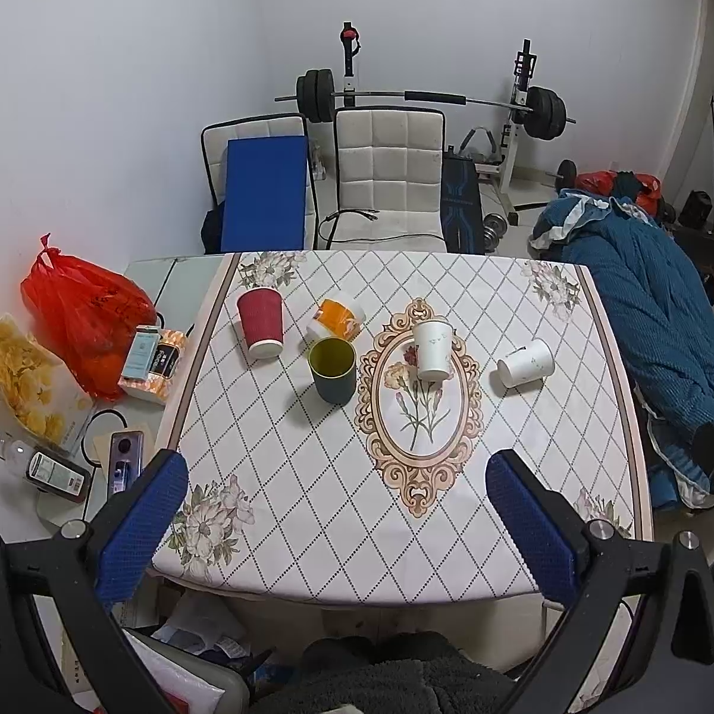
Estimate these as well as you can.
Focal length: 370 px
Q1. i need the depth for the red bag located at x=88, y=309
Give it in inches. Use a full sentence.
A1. The range from the camera to the red bag located at x=88, y=309 is 22.2 inches.

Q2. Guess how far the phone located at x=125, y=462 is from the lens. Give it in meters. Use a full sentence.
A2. The z-distance from the camera to the phone located at x=125, y=462 is 0.539 meters.

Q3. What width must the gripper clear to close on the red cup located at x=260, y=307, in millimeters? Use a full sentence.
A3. Edge to edge, the red cup located at x=260, y=307 spans 72 millimeters.

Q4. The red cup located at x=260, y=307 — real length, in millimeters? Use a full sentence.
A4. Along its longest axis, the red cup located at x=260, y=307 measures 128 millimeters.

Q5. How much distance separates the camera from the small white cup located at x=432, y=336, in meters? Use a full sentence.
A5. The distance between the lens and the small white cup located at x=432, y=336 is 0.582 meters.

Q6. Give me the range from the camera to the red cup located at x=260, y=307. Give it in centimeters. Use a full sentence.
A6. In camera coordinates, the red cup located at x=260, y=307 has a depth of 63.1 centimeters.

